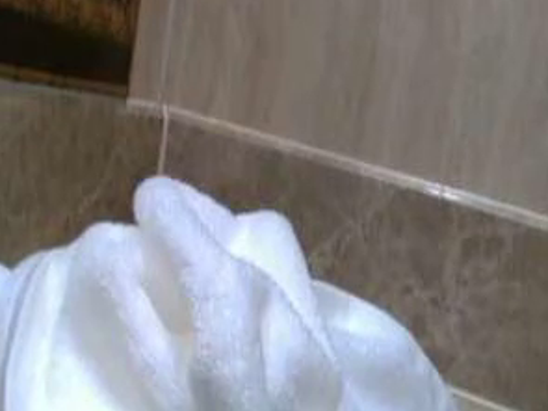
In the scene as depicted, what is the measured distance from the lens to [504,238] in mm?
486

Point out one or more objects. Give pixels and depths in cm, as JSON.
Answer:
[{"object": "crumpled white terry towel", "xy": [162, 361], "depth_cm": 18.5}]

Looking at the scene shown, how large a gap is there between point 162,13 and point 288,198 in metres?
0.169

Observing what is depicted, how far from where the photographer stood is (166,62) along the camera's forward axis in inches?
21.96

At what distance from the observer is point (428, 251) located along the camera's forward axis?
1.661 ft

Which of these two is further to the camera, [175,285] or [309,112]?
[309,112]

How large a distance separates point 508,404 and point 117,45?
0.375 meters

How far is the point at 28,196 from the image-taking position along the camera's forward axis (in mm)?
397

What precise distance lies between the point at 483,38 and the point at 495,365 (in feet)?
0.630

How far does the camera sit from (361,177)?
20.24 inches

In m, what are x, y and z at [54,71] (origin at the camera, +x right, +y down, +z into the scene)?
(-0.149, -0.069, 0.405)

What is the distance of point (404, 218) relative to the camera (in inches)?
20.05

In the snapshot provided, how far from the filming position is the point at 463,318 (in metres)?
0.502

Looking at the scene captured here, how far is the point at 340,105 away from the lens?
51.5 cm

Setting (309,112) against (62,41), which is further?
(309,112)

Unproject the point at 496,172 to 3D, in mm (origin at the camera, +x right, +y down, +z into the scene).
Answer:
(170, -18, 484)

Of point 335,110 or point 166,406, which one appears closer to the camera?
point 166,406

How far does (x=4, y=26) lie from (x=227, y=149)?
238 mm
